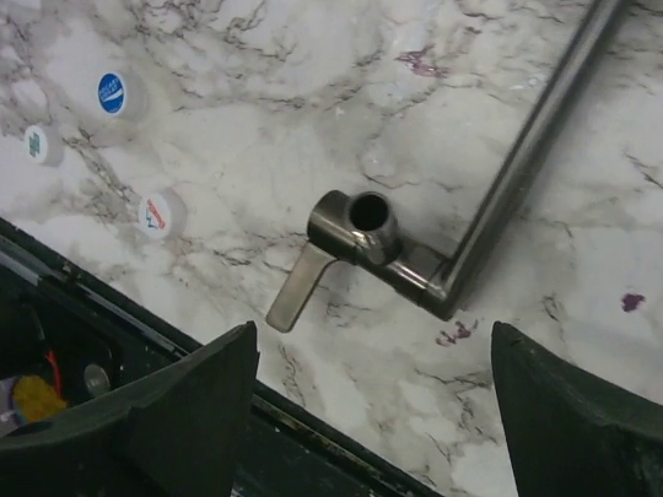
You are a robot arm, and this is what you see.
how much do we shift the wrist sideways to center the fingers on the blue label
No need to be exact. Use a full sentence.
The sideways correction needed to align the end effector with the blue label is 17 cm to the left.

how far in front of the tool tip is the blue label, along the approach
No need to be exact. Use a full sentence.
Counting only the direction the gripper points, the blue label is ahead of the jaw tips by 21 cm.

